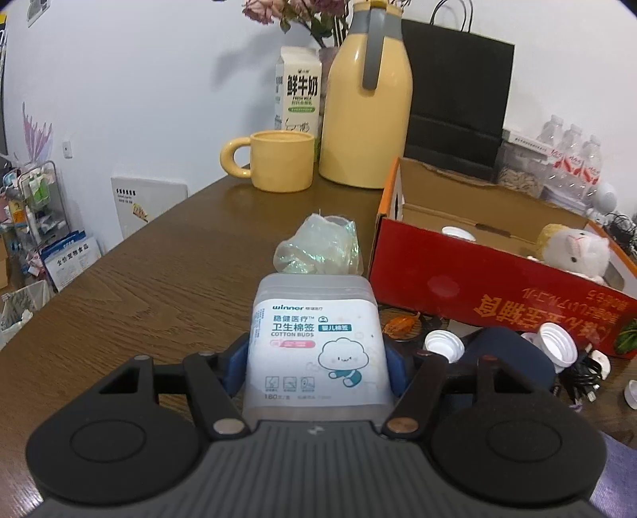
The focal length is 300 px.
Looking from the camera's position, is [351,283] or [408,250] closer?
[351,283]

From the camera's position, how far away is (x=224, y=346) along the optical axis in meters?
0.187

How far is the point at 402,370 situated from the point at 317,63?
21.46 inches

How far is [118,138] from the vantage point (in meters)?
0.850

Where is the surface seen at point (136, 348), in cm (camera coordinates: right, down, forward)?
(-12.5, 5.7, 17.3)

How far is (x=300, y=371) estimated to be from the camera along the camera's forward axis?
4.41 inches

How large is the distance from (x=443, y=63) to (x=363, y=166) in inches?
11.16

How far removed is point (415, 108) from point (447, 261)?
0.442 m

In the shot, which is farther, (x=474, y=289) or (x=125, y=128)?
(x=125, y=128)

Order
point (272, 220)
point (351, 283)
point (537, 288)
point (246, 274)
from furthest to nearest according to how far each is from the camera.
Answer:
point (272, 220), point (246, 274), point (537, 288), point (351, 283)

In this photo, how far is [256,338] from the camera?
0.122 meters

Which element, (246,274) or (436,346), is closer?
(436,346)

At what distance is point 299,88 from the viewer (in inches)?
18.73

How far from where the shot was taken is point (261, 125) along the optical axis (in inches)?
27.77

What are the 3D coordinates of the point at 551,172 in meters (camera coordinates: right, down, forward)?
(0.532, -0.212, 0.494)

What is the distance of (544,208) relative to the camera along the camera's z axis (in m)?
0.332

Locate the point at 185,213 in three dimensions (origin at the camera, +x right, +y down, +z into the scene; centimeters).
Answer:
(-16.5, -6.6, 34.4)

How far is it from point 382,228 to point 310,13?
529 millimetres

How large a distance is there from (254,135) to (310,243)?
29.5 centimetres

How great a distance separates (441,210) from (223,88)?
25.73 inches

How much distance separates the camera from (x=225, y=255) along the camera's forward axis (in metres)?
0.275

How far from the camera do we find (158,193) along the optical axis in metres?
0.912

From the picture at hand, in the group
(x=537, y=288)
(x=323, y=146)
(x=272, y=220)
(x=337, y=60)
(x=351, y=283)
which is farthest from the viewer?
(x=323, y=146)
